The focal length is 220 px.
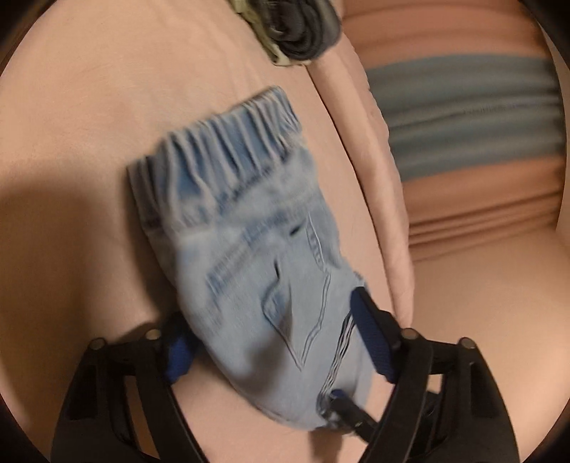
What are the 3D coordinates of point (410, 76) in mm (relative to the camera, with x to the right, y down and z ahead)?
(704, -875, 848)

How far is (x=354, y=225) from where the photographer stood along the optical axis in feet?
1.358

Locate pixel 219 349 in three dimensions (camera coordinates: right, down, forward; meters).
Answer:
(-0.027, 0.049, 0.080)

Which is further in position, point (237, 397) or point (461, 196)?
point (461, 196)

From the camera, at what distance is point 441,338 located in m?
1.069

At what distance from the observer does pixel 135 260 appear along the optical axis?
0.253 ft

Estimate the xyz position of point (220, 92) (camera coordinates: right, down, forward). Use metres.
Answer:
(-0.051, -0.110, 0.141)

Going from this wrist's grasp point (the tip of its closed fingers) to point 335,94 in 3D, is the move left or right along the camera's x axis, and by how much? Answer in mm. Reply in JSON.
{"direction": "right", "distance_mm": 111}

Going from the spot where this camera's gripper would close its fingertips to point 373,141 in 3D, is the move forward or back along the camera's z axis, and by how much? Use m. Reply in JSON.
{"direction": "forward", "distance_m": 0.352}

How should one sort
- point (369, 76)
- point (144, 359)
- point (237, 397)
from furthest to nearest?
1. point (369, 76)
2. point (237, 397)
3. point (144, 359)

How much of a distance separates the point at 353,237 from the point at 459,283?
60.47 inches

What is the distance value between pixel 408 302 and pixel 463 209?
995 mm

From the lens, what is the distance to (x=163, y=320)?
82 millimetres

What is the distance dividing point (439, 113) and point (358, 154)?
965 mm

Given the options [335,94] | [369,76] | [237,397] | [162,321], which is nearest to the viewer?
[162,321]

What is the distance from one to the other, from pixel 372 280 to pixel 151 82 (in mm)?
542

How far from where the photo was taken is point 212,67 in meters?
0.137

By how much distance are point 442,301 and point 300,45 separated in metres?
1.712

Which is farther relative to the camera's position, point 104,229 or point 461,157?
point 461,157

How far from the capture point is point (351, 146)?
48.5 cm

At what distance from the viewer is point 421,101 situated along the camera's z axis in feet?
3.010

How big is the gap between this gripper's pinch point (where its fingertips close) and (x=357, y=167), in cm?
47.5

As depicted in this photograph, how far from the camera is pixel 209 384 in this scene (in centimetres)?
9.2

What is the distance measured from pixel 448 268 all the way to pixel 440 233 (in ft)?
1.002

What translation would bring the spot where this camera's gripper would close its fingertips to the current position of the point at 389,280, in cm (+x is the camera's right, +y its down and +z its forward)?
(38.9, 14.6, 61.2)

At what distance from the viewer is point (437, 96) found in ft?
2.788
